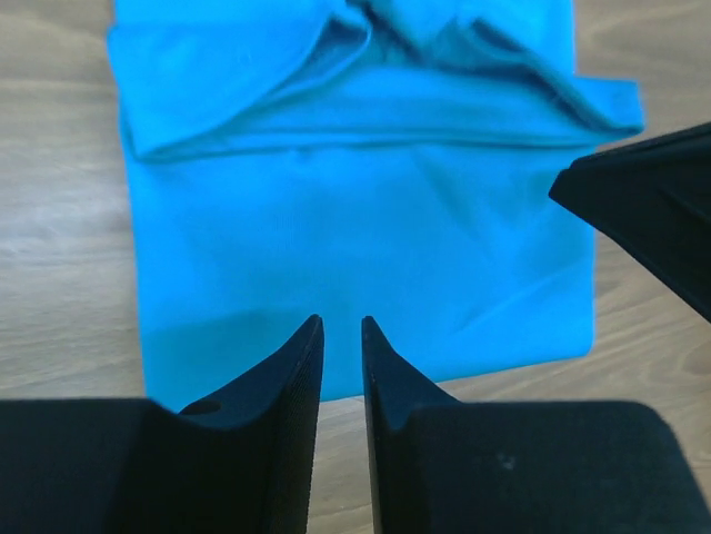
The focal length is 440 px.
- distance from camera to pixel (x=567, y=397) (meters): 0.263
- distance from camera to pixel (x=88, y=305) (meters): 0.173
- 3D dist pixel (x=88, y=305) to pixel (x=147, y=184) (meters): 0.055
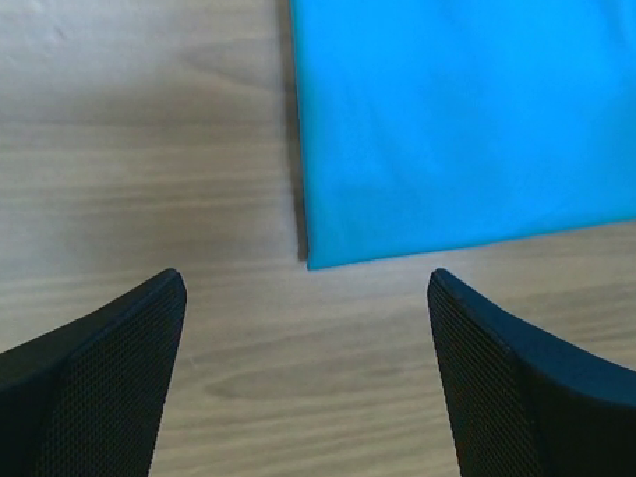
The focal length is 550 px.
- distance from camera to pixel (x=561, y=460) (meters): 0.070
- distance from camera to pixel (x=544, y=391) (meters): 0.075
- 3D dist pixel (x=331, y=163) to pixel (x=453, y=459) (meters): 0.171
